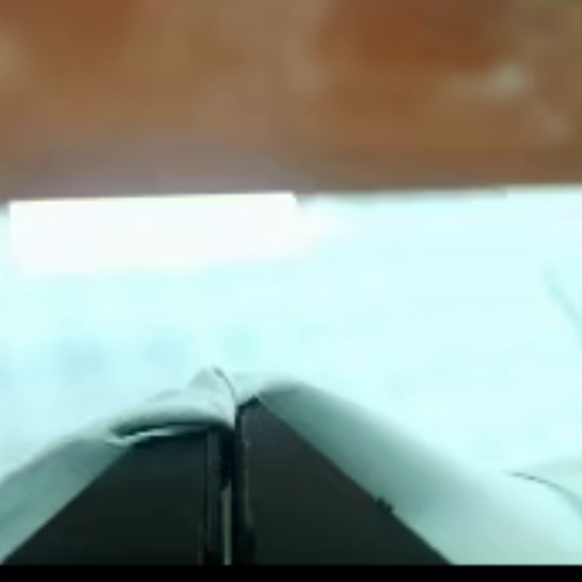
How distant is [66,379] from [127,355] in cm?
5.9

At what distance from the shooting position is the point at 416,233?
947mm

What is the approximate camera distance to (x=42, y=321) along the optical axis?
2.132 feet

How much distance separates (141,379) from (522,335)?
46.9 cm

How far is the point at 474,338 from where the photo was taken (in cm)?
89.3

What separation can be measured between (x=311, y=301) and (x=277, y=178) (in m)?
0.156

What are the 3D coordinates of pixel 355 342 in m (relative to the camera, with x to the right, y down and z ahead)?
(0.063, 0.050, 0.807)

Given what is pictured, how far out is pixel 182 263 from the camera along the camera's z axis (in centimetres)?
75.4

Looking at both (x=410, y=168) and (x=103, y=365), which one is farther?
(x=410, y=168)

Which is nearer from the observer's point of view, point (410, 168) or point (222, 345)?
point (222, 345)

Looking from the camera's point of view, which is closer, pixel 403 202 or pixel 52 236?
pixel 52 236

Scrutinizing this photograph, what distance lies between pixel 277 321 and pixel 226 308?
0.053 m

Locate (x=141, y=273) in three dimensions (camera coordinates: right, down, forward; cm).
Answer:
(-13.4, -1.5, 72.5)

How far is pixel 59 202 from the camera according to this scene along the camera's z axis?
0.725 metres

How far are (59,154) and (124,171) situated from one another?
64mm

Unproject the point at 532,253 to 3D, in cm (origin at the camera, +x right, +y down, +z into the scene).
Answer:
(29.8, -4.6, 103.3)

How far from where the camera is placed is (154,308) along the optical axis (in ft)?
2.337

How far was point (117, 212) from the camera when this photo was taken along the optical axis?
0.751 metres

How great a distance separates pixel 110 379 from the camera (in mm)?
651

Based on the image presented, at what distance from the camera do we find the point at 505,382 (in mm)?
879

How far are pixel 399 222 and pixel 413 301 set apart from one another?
4.28 inches
